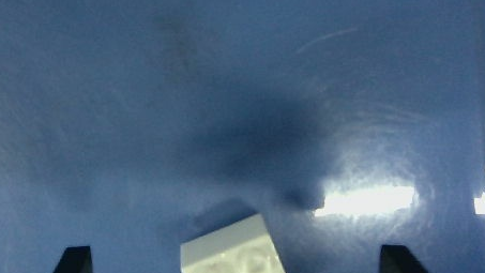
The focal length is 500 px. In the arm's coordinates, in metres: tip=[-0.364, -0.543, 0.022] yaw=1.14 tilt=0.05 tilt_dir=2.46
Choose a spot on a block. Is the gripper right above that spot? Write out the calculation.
Block: pixel (231, 268)
Going straight down, the gripper lands at: (237, 248)
Gap right in the image ≈ -0.002 m
Gap up in the image ≈ -0.008 m
Image right, in the arm's axes = (cos(yaw), sin(yaw)) = (cos(1.14), sin(1.14)) = (0.418, 0.909)
Image up, in the arm's axes = (-sin(yaw), cos(yaw)) = (-0.909, 0.418)
Move = gap right * image right + gap up * image up = -0.002 * (0.418, 0.909) + (-0.008) * (-0.909, 0.418) = (0.006, -0.005) m
New position = tip + move = (-0.364, -0.543) + (0.006, -0.005) = (-0.358, -0.548) m
Length of the move = sqrt(0.006^2 + (-0.005)^2) = 0.008 m
Lined up (within 0.02 m)? 0.008 < 0.02, so yes
